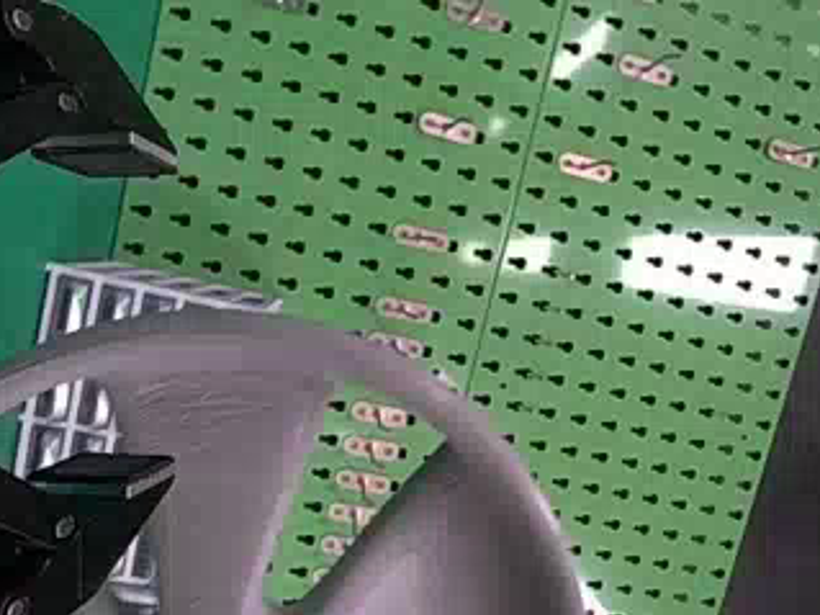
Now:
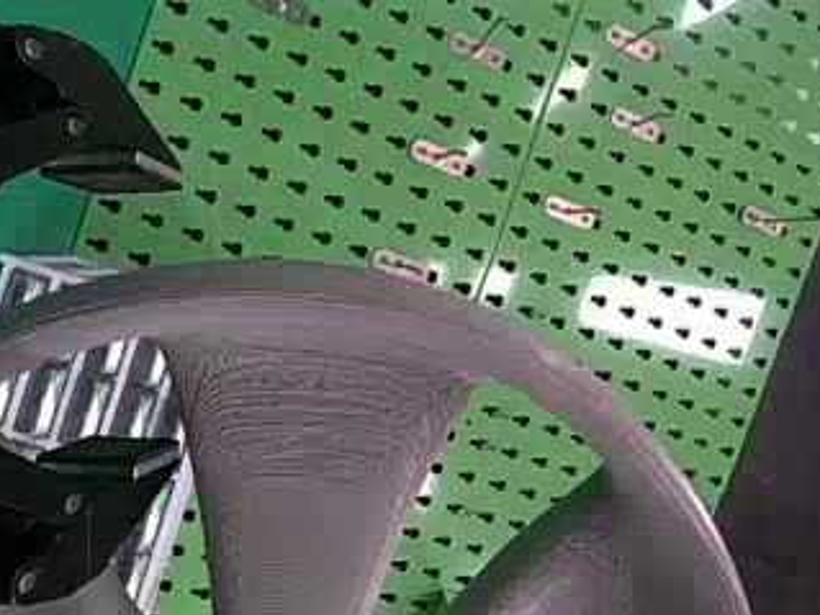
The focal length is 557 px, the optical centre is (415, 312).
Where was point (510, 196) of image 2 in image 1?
[522, 158]
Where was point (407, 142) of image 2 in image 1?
[414, 116]
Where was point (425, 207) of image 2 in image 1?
[439, 178]
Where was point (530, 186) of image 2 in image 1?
[542, 145]
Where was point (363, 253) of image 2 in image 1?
[383, 230]
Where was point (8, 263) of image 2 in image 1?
[55, 271]
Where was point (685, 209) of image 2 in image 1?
[705, 151]
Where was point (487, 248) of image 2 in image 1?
[504, 212]
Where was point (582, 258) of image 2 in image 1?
[602, 212]
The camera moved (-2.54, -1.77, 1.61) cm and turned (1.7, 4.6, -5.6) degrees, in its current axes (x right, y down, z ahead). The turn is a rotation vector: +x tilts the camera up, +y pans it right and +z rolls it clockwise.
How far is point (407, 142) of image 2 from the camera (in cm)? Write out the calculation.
In image 1: (414, 116)
Lens distortion: small
With the camera's turn undone = (414, 116) rotated by (-1.7, -4.6, 5.6) degrees = (388, 133)
Disparity in x = 388 − 407 = -19 px
Pixels from centre = 388 − 415 = -27 px
Depth = (focal length × move right − pixels from centre × move ahead) ÷ disparity = (557 × (-2.54) − (-27) × 1.61) ÷ (-19) = (-1414.78 − (-43.47)) ÷ (-19) = -1371.31 ÷ (-19) = 72.2 cm
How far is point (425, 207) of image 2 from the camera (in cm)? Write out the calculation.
In image 1: (439, 178)
Lens distortion: small
With the camera's turn undone = (439, 178) rotated by (-1.7, -4.6, 5.6) degrees = (406, 196)
Disparity in x = 406 − 425 = -19 px
Pixels from centre = 406 − 415 = -9 px
Depth = (focal length × move right − pixels from centre × move ahead) ÷ disparity = (557 × (-2.54) − (-9) × 1.61) ÷ (-19) = (-1414.78 − (-14.49)) ÷ (-19) = -1400.29 ÷ (-19) = 73.7 cm
